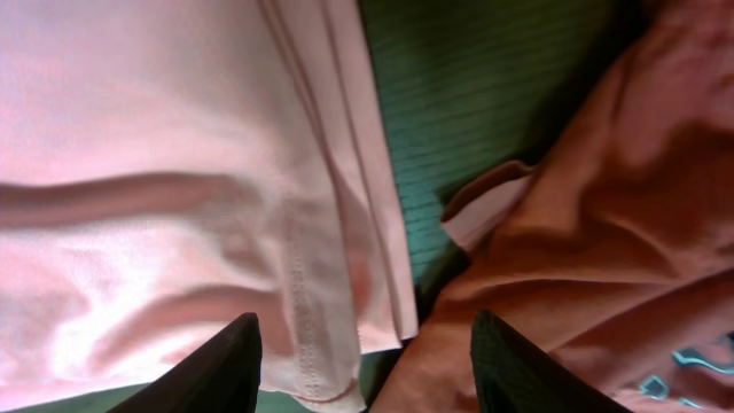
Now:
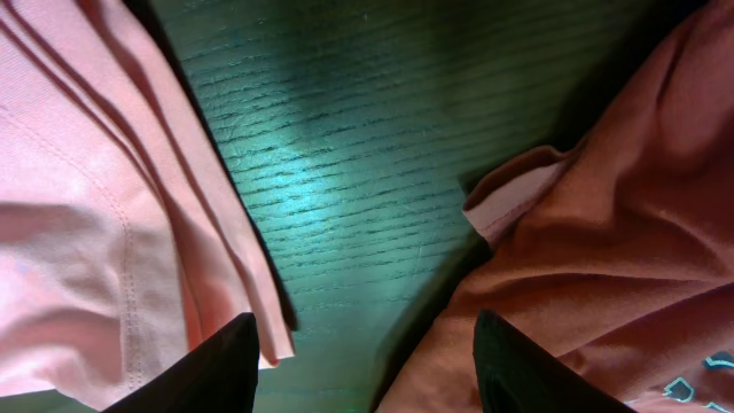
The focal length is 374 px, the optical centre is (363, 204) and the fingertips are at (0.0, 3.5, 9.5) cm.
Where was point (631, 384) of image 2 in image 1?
[604, 383]
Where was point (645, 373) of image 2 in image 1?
[615, 372]
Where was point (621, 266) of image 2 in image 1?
[586, 272]
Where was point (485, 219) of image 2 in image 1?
[462, 230]
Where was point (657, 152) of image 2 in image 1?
[614, 164]
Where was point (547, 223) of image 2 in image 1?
[519, 232]
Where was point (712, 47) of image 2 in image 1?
[652, 73]
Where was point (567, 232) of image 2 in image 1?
[537, 241]
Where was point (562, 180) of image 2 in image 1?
[530, 192]
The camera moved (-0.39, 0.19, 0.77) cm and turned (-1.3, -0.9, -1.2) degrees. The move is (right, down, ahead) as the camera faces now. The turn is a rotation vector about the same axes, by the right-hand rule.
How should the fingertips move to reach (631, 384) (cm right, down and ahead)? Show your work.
Same point in image 1: (604, 383)
Lens distortion: small
With the camera's turn undone = (604, 383) rotated by (1.3, 0.9, 1.2) degrees = (606, 379)
Disparity in x = 606 - 631 = -25 px
Pixels from centre = 606 - 363 = 243 px
Depth = (focal length · move right - pixels from centre · move ahead) / disparity = (374 · (-0.39) - 243 · 0.77) / (-25) = (-145.86 - 187.11) / (-25) = -332.97 / (-25) = 13.3 cm
Right of the camera ≈ 9.7 cm
Down from the camera ≈ 6.5 cm
Offset = (right, down, depth) - fingertips = (9.7, 6.5, 13.3) - (0.0, 3.5, 9.5) = (9.7, 3.0, 3.8) cm
Is that point where the fingertips would close? no
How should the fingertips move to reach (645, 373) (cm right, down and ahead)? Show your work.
Same point in image 1: (615, 372)
Lens distortion: small
With the camera's turn undone = (615, 372) rotated by (1.3, 0.9, 1.2) degrees = (618, 369)
Disparity in x = 618 - 645 = -27 px
Pixels from centre = 618 - 363 = 255 px
Depth = (focal length · move right - pixels from centre · move ahead) / disparity = (374 · (-0.39) - 255 · 0.77) / (-27) = (-145.86 - 196.35) / (-27) = -342.21 / (-27) = 12.7 cm
Right of the camera = (x - centre x) · depth / focal length = (645 - 363) · 12.7 / 374 = 9.6 cm
Down from the camera = (y - centre y) · depth / focal length = (373 - 204) · 12.7 / 374 = 5.7 cm
Offset = (right, down, depth) - fingertips = (9.6, 5.7, 12.7) - (0.0, 3.5, 9.5) = (9.6, 2.2, 3.2) cm
Is that point where the fingertips would close? no
